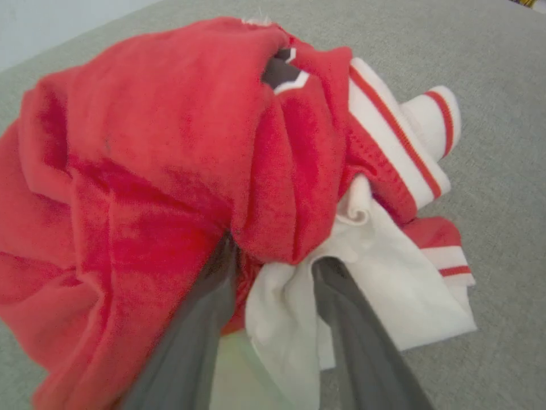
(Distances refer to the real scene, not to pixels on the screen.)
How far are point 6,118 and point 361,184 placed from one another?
206 mm

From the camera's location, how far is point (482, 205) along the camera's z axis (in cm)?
15.7

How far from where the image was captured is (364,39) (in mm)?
241

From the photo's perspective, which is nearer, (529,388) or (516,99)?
(529,388)

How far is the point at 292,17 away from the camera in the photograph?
25.9cm

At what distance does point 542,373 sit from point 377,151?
5.10 inches

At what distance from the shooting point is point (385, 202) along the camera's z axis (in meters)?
0.10

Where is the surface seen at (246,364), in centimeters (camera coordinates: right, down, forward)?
(-1.0, 5.9, 10.1)

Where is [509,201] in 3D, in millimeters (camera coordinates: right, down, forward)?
(146, -2, 161)

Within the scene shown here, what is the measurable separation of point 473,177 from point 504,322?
3.42 inches

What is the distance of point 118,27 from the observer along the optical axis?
24.1 cm

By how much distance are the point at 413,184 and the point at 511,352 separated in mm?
96

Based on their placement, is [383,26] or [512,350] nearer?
[512,350]

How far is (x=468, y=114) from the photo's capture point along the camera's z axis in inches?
7.82

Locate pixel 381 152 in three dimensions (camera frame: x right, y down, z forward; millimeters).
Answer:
(39, -19, 100)

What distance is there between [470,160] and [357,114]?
12.1cm

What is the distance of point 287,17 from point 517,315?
11.13 inches

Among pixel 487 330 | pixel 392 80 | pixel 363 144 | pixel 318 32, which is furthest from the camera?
pixel 318 32

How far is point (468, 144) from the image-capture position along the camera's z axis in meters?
0.18

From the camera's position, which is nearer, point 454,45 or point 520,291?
point 520,291

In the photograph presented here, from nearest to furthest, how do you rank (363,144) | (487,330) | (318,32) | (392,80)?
(363,144), (487,330), (392,80), (318,32)

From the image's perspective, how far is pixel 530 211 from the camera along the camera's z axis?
15.8 cm

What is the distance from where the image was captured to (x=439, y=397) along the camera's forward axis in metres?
0.10
